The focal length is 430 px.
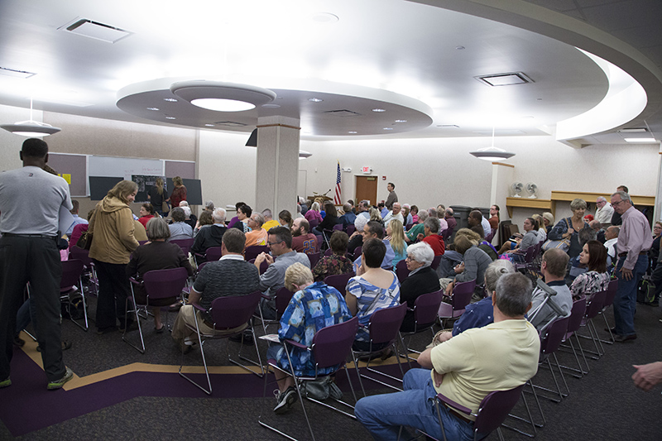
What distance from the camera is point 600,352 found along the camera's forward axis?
511 centimetres

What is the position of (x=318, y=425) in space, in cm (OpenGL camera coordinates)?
(-10, -153, -319)

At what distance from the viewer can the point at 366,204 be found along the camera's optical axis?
10898 mm

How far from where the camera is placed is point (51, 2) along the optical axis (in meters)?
4.34

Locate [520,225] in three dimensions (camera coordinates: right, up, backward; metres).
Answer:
(6.29, -0.17, -14.19)

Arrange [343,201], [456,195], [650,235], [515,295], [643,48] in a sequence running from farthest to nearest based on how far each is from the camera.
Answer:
[343,201], [456,195], [650,235], [643,48], [515,295]

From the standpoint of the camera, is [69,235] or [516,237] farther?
[516,237]

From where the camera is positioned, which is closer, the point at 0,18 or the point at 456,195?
the point at 0,18

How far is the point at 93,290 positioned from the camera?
6.32 meters

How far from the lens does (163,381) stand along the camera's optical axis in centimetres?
373

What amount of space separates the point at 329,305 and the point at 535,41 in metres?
3.74

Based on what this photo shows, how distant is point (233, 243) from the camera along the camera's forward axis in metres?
3.82

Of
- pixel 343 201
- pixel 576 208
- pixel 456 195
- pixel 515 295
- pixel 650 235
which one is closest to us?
pixel 515 295

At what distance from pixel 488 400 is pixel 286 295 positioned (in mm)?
2246

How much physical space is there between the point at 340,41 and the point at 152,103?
4.88m

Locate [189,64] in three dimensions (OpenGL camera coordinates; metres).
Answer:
(-2.32, 2.55, -6.96)

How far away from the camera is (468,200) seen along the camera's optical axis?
15.1m

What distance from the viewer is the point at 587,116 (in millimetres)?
10117

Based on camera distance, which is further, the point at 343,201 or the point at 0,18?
the point at 343,201

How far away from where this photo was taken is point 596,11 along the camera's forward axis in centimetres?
325

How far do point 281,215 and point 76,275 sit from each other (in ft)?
10.3

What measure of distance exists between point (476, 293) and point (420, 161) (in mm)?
11402

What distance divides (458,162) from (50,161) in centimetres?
1298
